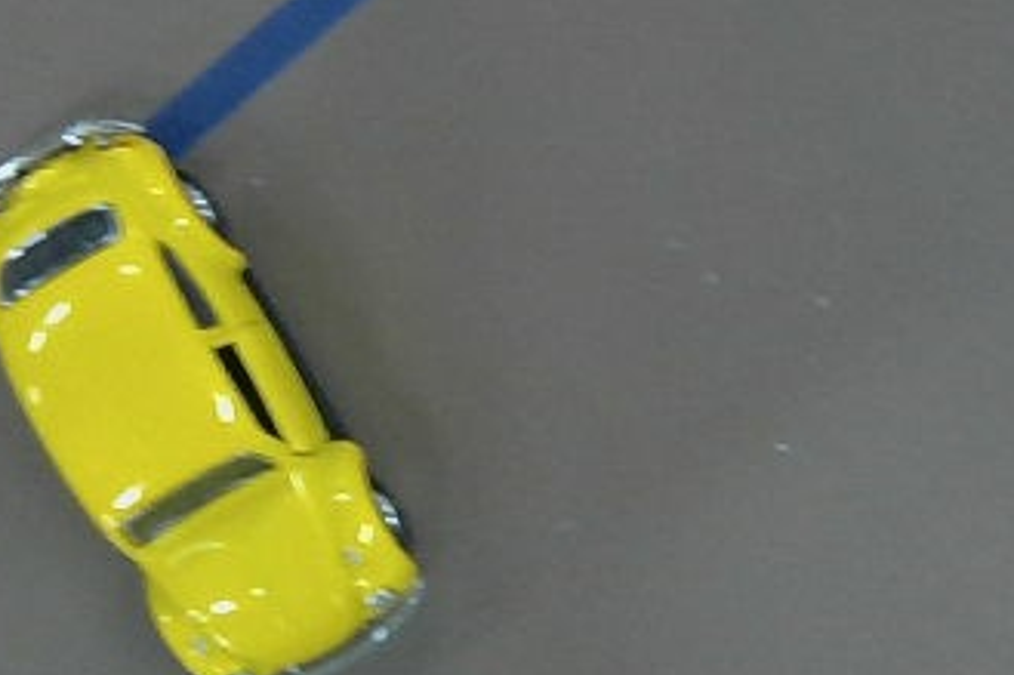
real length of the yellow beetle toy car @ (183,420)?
11.0 cm
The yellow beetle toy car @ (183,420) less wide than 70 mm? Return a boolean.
true
